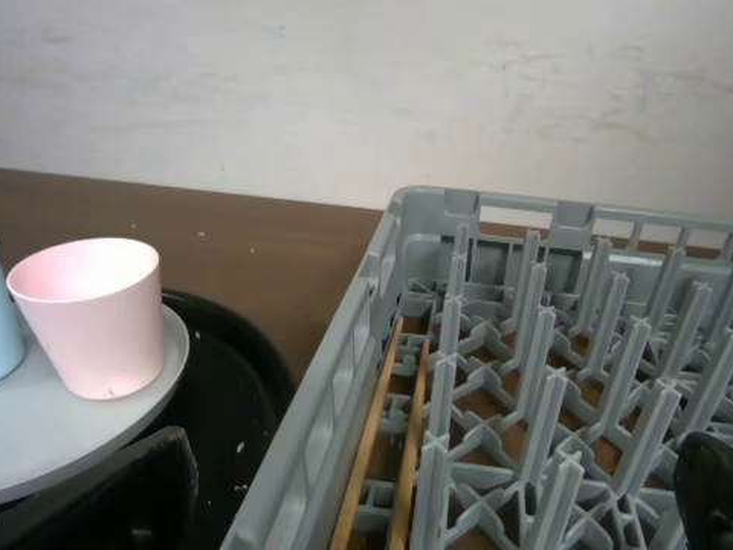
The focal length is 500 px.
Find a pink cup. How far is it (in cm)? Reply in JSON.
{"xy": [104, 313], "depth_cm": 27.5}
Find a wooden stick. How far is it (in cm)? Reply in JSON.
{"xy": [348, 509], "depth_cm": 24.6}
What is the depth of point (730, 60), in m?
0.504
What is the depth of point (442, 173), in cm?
60.1
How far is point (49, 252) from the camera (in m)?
0.303
